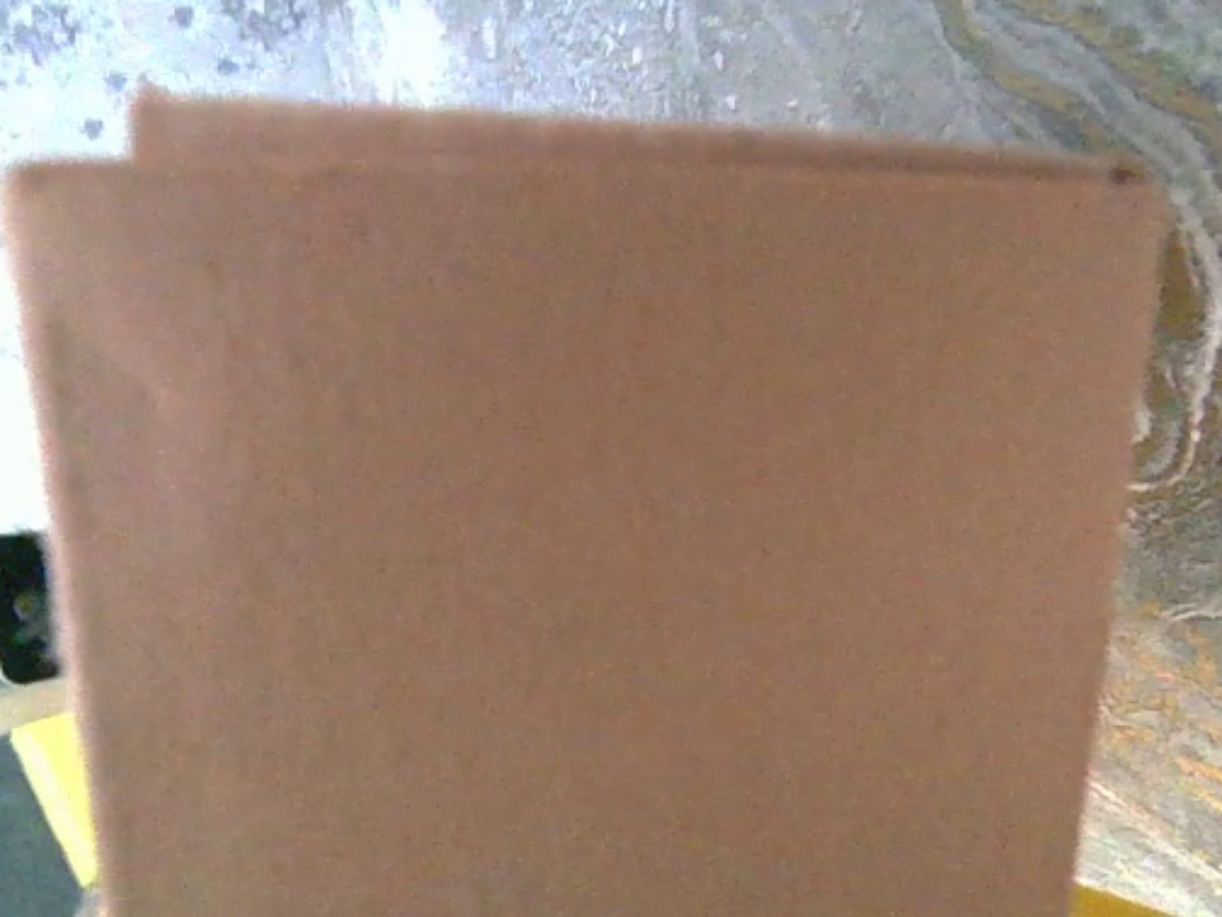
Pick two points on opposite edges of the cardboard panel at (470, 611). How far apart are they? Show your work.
True size ≈ 5.4 cm
Endpoints: (58, 588), (1104, 647)
Apparent size = √((1104 - 58)² + (647 - 588)²) = 1048 px
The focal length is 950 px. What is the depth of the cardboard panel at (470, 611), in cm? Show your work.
Depth = focal length · true size / apparent size = 950 · 5.4 / 1048 = 4.9 cm
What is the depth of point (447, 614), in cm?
4.7
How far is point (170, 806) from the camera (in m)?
0.047
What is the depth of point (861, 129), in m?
0.116
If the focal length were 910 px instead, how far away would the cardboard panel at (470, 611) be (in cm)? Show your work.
Depth = focal length · true size / apparent size = 910 · 5.4 / 1048 = 4.7 cm
